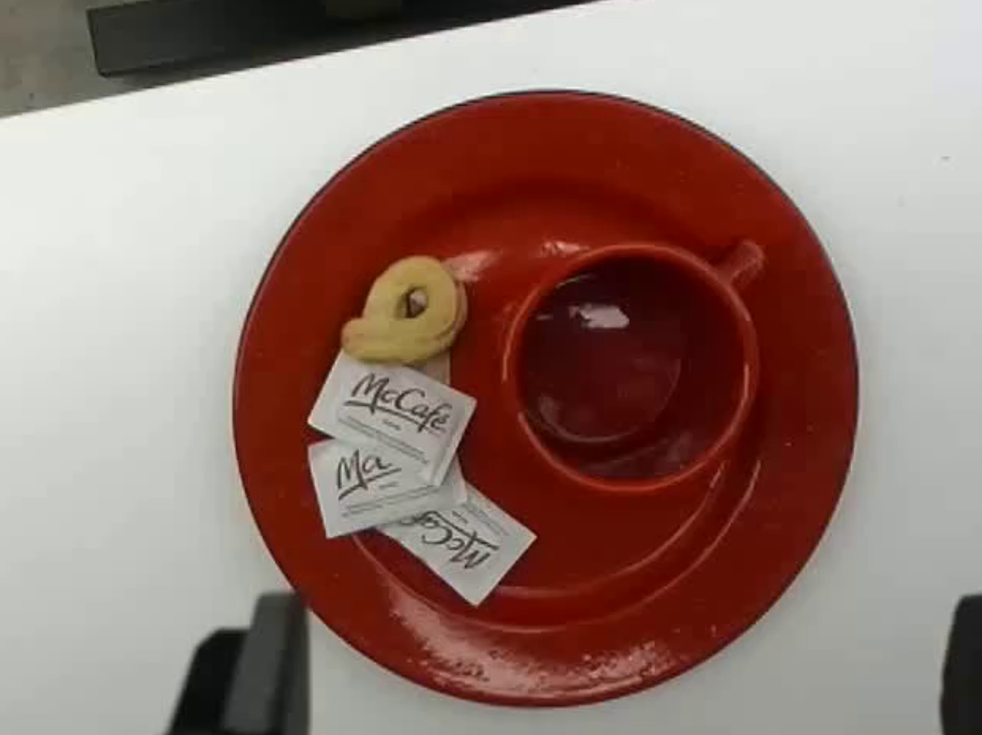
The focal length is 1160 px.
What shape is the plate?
The plate is round.
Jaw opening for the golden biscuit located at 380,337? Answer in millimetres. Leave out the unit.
42
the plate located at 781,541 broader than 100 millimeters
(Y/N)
Y
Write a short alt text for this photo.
A red cup, a looped biscuit and some McCafé packets sit on a red plate on a white table.
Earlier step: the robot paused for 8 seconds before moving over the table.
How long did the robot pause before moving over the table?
8 seconds
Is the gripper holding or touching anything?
No, the gripper doesn't appear to be holding or touching anything.
